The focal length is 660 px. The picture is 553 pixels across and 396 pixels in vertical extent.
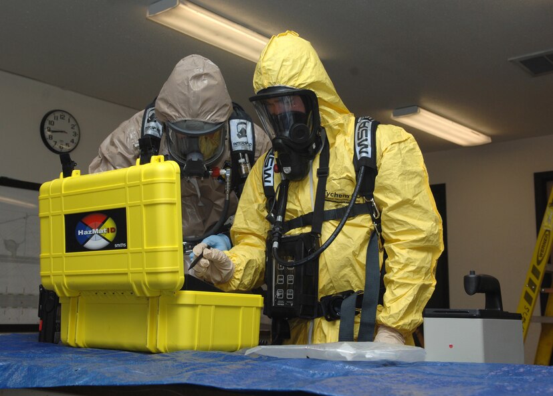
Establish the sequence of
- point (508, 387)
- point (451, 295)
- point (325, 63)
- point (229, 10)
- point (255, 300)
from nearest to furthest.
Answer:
point (508, 387)
point (255, 300)
point (229, 10)
point (325, 63)
point (451, 295)

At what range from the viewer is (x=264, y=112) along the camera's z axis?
2.12 m

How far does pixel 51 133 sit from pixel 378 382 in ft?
15.7

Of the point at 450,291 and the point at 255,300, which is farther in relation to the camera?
the point at 450,291

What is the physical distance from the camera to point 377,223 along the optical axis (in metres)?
2.02

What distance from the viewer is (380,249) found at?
2.07m

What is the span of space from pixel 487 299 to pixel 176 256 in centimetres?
81

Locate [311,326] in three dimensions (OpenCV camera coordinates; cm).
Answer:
(11, 39, 203)

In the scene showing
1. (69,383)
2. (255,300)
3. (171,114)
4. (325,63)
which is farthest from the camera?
(325,63)

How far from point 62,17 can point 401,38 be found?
210cm

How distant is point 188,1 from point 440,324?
275cm

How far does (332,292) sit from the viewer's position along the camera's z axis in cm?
201

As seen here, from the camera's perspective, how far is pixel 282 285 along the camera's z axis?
202 centimetres

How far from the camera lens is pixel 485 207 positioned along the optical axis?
6855 millimetres

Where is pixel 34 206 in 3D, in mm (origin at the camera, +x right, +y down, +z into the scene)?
(-1915, 69, 5262)

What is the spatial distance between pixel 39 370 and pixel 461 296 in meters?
5.99

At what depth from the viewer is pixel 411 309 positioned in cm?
189

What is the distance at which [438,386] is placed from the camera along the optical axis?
43.4 inches

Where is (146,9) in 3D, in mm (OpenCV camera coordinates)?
(-766, -1109, 3924)

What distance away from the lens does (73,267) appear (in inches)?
73.2

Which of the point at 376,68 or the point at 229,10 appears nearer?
the point at 229,10

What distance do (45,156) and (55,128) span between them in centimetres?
25

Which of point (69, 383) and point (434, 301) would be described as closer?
point (69, 383)
